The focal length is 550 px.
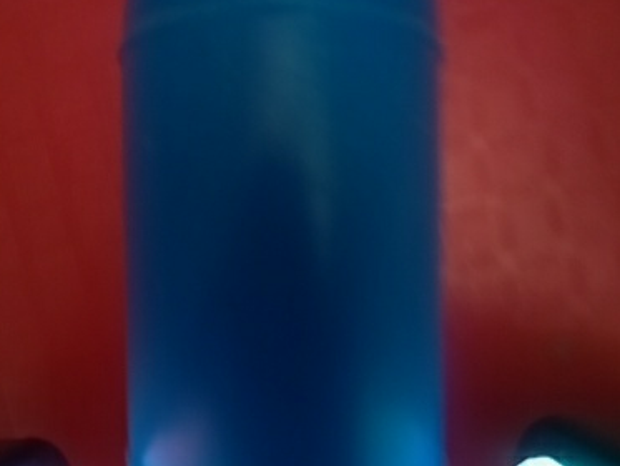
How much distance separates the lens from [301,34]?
65 millimetres

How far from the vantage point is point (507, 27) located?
0.082 meters

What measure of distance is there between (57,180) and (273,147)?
3.9 centimetres

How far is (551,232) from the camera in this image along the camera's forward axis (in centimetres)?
8.3

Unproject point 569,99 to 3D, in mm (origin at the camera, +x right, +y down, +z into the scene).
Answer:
(38, -20, 83)

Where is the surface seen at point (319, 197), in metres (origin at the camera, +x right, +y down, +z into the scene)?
(0.001, -0.004, 0.065)

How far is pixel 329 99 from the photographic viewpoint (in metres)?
0.065

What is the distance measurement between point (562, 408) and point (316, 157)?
0.183 feet

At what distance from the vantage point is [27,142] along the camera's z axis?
0.269 ft

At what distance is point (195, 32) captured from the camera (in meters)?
0.065

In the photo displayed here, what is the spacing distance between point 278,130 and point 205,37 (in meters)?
0.014

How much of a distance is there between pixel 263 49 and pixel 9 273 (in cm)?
5.3

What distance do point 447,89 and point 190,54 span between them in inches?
1.50

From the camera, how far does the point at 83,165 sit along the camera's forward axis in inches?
3.23

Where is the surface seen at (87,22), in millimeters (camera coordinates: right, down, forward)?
(-33, -32, 82)

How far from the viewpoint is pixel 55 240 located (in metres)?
0.082

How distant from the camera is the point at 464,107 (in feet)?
0.272
